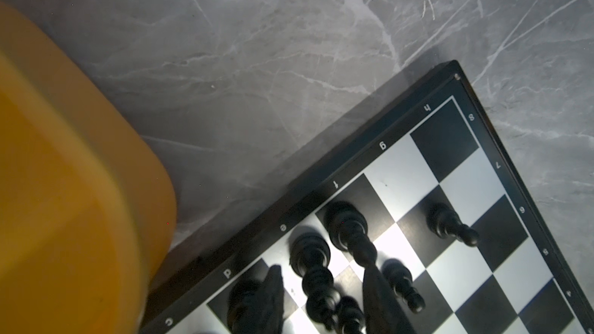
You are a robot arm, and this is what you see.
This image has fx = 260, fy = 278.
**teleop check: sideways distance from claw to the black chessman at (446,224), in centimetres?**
6.5 centimetres right to line up with the black chessman at (446,224).

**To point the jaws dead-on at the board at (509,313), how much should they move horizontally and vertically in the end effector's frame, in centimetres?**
The sideways and vertical offset from the gripper's axis to the board at (509,313) is 11.3 centimetres right and 7.3 centimetres down.

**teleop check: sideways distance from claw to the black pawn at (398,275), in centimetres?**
3.9 centimetres right to line up with the black pawn at (398,275).

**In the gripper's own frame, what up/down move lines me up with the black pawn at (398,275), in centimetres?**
The gripper's vertical error to the black pawn at (398,275), expressed in its own frame, is 3.4 centimetres down.

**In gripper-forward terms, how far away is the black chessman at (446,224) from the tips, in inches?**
1.5 inches or so.

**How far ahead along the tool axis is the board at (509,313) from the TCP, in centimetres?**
The board at (509,313): 3.0 centimetres.

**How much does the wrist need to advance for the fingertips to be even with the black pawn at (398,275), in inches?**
Still 1.0 inches.

